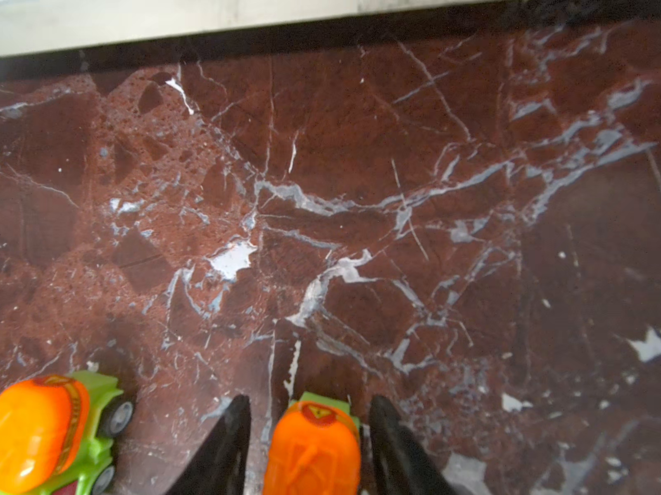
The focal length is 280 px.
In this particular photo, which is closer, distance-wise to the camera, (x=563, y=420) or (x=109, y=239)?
(x=563, y=420)

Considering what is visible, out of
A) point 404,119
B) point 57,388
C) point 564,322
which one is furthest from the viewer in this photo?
point 404,119

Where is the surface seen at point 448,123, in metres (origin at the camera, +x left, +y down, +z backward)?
(-0.051, -0.051, -0.128)

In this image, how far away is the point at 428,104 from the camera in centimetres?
13.1

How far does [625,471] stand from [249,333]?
0.14 meters

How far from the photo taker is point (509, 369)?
107mm

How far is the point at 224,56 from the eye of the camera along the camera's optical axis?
145 mm

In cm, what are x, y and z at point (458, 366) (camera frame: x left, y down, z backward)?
(-4.7, 4.1, -10.8)

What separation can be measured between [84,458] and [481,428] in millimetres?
146

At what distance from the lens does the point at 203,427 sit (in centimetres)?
10.9

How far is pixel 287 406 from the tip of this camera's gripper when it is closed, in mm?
19

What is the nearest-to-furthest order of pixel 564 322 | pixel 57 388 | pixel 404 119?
pixel 57 388
pixel 564 322
pixel 404 119

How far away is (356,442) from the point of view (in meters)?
0.08

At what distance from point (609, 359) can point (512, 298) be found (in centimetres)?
3.4

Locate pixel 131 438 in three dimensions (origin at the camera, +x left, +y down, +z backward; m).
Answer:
(0.084, 0.075, -0.110)

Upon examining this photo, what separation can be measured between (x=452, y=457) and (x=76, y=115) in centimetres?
23.7

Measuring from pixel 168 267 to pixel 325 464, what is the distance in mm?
101

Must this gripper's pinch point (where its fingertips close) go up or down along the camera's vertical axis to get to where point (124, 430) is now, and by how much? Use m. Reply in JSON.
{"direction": "down", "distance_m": 0.022}

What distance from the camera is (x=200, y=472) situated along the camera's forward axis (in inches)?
2.39

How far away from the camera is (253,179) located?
0.13 metres

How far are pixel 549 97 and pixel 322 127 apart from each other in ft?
0.32

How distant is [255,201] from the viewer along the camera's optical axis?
5.01 inches

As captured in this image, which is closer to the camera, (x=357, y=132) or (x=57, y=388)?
(x=57, y=388)

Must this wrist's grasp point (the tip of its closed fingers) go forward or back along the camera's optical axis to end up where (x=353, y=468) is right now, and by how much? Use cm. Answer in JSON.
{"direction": "back", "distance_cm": 1.9}

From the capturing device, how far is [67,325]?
0.399 feet

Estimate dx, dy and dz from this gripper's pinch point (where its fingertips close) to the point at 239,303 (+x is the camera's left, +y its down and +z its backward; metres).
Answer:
(0.030, -0.028, -0.025)
